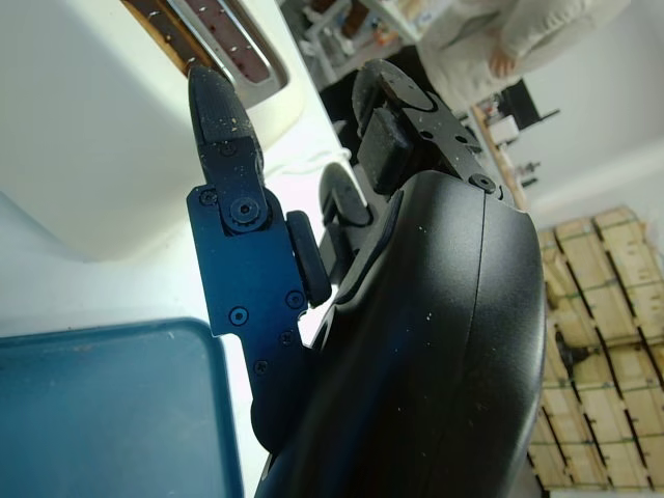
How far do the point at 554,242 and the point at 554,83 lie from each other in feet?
5.14

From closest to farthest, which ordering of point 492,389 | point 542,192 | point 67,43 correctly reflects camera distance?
point 492,389 < point 67,43 < point 542,192

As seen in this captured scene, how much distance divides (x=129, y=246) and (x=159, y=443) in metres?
0.13

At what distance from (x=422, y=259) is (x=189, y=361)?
0.22 metres

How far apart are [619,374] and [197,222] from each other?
3281 millimetres

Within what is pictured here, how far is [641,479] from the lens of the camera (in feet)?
6.79

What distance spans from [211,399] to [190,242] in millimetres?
131

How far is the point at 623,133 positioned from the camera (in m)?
2.66

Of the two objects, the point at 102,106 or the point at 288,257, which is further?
the point at 102,106

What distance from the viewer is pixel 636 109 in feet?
8.58

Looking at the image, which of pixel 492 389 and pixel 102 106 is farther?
pixel 102 106

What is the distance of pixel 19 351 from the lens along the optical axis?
0.17 meters

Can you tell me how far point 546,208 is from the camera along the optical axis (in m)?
2.94

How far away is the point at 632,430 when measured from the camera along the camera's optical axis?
213.7 cm

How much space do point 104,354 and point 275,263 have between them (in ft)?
0.61

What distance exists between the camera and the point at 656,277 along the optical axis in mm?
2310

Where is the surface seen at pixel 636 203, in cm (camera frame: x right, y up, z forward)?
(260.3, 32.6, 250.7)

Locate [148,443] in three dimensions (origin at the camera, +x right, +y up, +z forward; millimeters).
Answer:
(-109, -126, 195)

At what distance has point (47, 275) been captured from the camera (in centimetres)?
19.2

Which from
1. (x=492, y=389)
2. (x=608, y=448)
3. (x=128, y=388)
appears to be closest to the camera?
(x=492, y=389)

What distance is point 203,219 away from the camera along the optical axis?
3.04 inches

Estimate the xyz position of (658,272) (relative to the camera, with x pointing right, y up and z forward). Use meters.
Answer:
(2.586, -0.222, 2.308)

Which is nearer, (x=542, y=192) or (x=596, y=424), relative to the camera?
(x=596, y=424)
